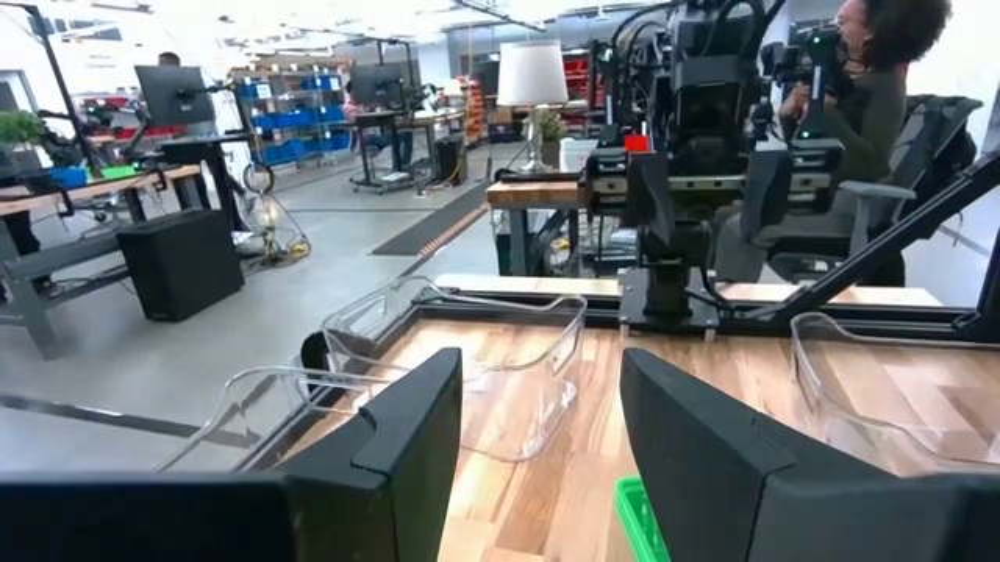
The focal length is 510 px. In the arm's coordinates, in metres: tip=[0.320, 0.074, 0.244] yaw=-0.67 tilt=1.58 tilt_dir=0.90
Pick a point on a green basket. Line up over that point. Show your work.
Green basket: pixel (633, 506)
Going straight down, the gripper lands: below the picture
Offset right in the picture ≈ 0.058 m
Offset up in the picture ≈ 0.166 m
Picture right, in the arm's axes = (cos(yaw), sin(yaw)) = (cos(-0.67), sin(-0.67)) = (0.784, -0.621)
Picture up, in the arm's axes = (-sin(yaw), cos(yaw)) = (0.621, 0.784)
Move = offset right × picture right + offset up × picture up = 0.058 × (0.784, -0.621) + 0.166 × (0.621, 0.784) = (0.149, 0.094) m
Goal = tip + move = (0.320, 0.074) + (0.149, 0.094) = (0.469, 0.168) m
Distance to move = √(0.149² + 0.094²) = 0.176 m
Already lined up (within 0.02 m)? 0.176 ≥ 0.02, so no
